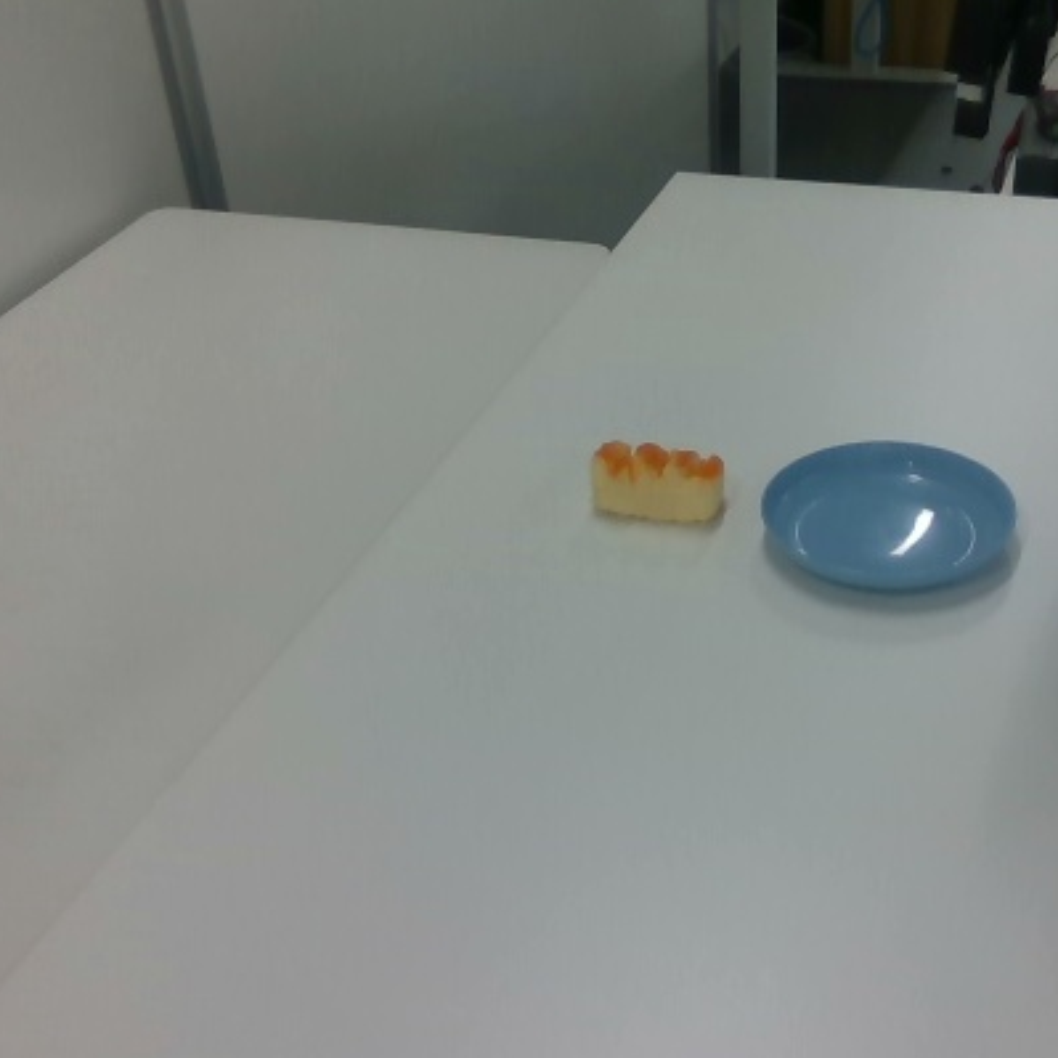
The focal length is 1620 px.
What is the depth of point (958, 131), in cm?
104.9
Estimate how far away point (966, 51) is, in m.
1.018
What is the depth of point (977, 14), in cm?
98.5
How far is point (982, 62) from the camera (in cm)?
99.2
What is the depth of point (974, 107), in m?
1.027
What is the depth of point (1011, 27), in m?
1.008
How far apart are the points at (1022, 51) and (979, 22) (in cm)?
12.5
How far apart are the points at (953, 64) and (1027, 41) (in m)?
0.118
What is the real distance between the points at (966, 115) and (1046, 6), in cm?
9.4
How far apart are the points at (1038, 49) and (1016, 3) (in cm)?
8.7
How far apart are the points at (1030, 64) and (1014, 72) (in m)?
0.012
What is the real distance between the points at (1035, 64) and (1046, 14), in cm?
4.2
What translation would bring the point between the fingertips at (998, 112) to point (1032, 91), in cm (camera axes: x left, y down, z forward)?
-3.0, -2.2, 2.3
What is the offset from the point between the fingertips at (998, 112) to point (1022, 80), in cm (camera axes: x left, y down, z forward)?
-2.3, -2.9, 2.4
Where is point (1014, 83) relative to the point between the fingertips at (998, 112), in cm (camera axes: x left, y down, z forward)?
-1.8, -2.9, 2.8
